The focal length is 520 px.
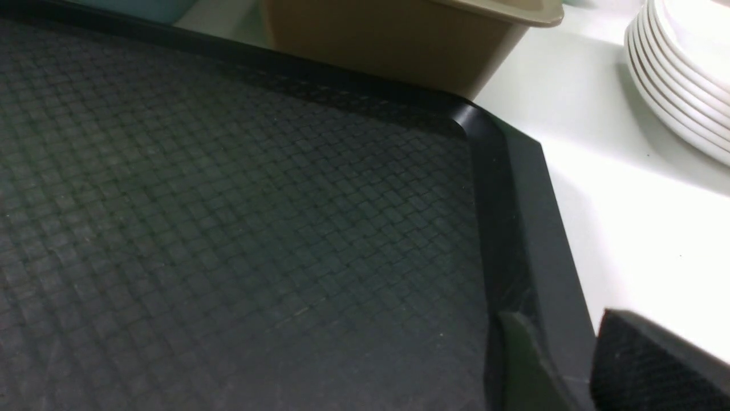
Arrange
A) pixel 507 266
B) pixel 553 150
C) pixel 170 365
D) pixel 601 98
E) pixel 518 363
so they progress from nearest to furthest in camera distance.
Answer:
pixel 518 363, pixel 170 365, pixel 507 266, pixel 553 150, pixel 601 98

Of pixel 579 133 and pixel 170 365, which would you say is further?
pixel 579 133

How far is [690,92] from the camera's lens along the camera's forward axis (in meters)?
0.419

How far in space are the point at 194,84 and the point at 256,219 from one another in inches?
5.01

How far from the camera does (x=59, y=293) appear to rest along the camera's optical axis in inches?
8.52

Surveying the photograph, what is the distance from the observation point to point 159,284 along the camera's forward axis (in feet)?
0.760

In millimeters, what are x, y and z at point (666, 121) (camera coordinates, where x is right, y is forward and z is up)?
(246, 440, 79)

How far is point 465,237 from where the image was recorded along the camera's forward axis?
305 mm

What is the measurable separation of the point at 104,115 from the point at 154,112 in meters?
0.027

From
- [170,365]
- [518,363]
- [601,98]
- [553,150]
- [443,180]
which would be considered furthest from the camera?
[601,98]

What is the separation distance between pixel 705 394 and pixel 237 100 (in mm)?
319

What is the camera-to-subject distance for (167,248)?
0.808ft

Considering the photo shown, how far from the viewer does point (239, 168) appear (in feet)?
0.980

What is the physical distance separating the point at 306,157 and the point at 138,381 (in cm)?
16.4

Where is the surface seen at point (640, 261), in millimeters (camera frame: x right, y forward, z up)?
(171, 336, -30)

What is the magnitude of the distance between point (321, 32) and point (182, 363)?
0.259m

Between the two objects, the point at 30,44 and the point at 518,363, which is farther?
the point at 30,44

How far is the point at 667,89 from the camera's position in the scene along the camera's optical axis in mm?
439

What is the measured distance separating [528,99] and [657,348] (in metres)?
0.395

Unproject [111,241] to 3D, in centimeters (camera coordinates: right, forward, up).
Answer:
(-12.3, 24.2, -1.2)

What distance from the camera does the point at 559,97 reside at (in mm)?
474

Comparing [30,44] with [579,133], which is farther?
[579,133]

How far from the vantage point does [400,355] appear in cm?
23.6
